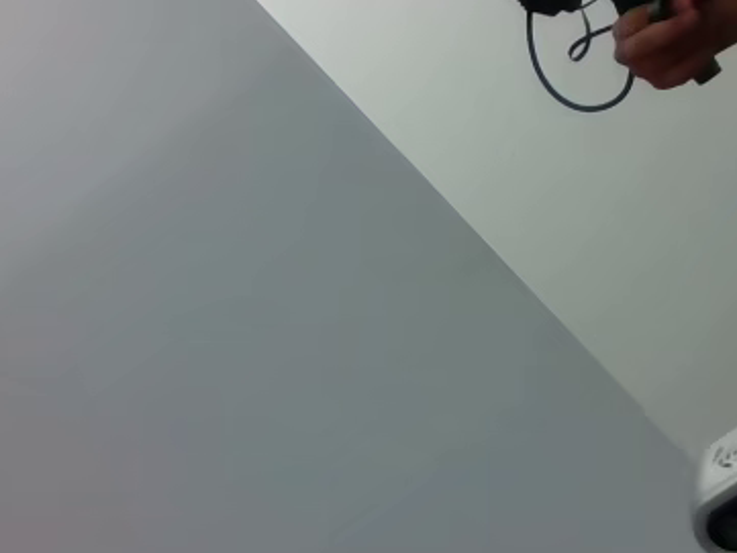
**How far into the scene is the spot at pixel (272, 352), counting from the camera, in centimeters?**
84.2

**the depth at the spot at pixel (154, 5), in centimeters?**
88.8

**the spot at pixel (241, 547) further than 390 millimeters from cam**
Yes

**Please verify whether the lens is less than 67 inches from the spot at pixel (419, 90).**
No

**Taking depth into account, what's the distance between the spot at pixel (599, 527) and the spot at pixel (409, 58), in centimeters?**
161.2

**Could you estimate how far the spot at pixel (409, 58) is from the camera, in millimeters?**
2307

